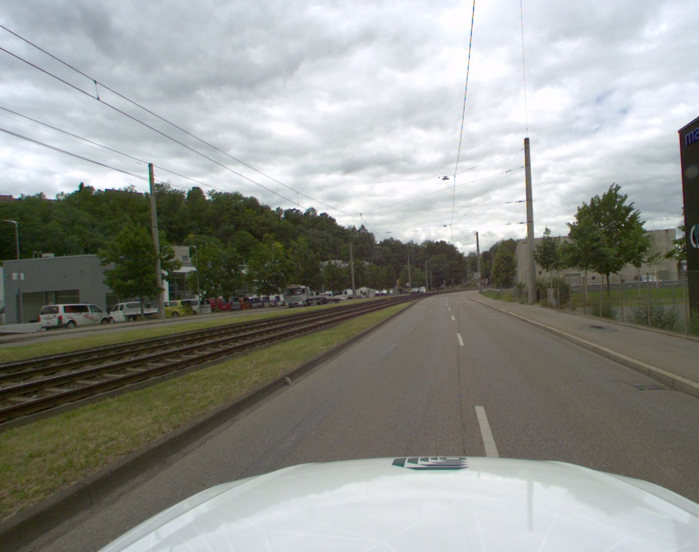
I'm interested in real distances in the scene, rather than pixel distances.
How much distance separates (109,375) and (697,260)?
19.1 meters

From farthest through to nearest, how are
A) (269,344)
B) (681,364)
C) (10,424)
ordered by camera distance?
(269,344), (681,364), (10,424)

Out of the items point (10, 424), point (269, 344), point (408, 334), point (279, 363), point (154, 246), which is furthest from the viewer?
point (154, 246)

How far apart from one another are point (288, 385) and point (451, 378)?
8.62 ft

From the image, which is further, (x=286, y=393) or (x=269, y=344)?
(x=269, y=344)

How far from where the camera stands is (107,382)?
960 cm

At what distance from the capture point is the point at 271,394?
6913mm

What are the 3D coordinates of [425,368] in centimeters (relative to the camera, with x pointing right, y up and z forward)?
(147, -171, 828)

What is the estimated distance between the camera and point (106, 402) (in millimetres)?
7000

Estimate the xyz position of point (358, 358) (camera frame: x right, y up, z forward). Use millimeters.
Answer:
(263, -1794, 10033)

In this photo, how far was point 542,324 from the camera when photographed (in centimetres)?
1519

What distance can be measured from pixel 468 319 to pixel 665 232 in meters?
50.4

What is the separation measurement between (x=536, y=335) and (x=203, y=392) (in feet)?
32.1

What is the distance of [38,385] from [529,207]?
30919 millimetres

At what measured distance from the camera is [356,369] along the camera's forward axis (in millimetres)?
8725

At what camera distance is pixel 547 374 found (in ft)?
23.8

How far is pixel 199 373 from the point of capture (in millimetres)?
8947

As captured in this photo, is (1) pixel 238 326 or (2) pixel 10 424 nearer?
(2) pixel 10 424

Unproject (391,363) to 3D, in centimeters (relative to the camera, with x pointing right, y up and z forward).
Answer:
(90, -175, 911)

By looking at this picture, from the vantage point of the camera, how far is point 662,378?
6429 millimetres

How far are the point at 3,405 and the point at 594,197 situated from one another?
1389 inches

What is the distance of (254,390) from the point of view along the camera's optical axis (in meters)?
6.62

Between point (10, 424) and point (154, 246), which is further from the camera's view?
point (154, 246)
